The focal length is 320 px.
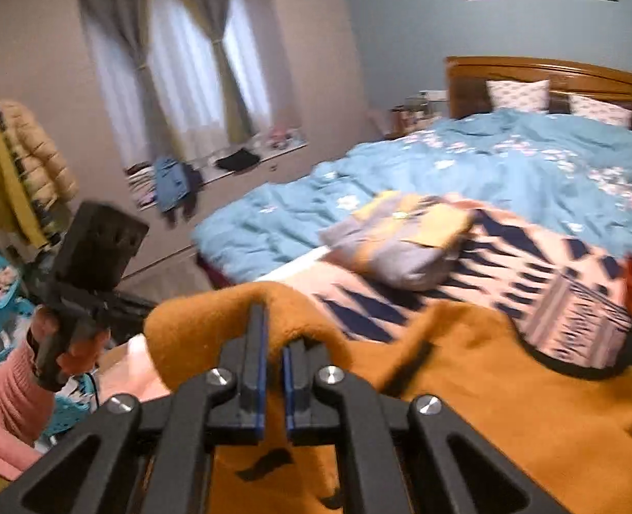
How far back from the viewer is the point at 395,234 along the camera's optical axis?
1.637ft

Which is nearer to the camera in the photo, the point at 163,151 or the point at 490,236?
the point at 490,236

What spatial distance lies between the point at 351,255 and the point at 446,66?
224.0 cm

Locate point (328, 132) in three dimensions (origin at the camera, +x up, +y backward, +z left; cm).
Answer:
(110.0, -267.3, -13.4)

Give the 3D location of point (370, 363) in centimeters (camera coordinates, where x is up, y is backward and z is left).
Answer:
(-11.3, -32.3, -6.0)

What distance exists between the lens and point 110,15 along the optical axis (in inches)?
58.04

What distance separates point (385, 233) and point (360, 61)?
279.3 cm

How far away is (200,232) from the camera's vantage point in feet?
3.641

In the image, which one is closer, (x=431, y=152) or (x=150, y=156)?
(x=431, y=152)

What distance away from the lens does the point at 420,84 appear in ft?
7.502

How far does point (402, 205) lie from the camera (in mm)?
559

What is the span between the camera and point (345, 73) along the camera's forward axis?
8.427 feet

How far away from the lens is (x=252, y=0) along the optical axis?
203.9cm

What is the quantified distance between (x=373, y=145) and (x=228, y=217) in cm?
74.6

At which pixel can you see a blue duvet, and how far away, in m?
[491,179], 0.900 m

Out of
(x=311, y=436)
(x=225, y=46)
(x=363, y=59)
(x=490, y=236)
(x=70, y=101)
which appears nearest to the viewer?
(x=311, y=436)

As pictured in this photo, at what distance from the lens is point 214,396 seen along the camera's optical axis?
0.258 feet

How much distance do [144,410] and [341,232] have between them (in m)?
0.506
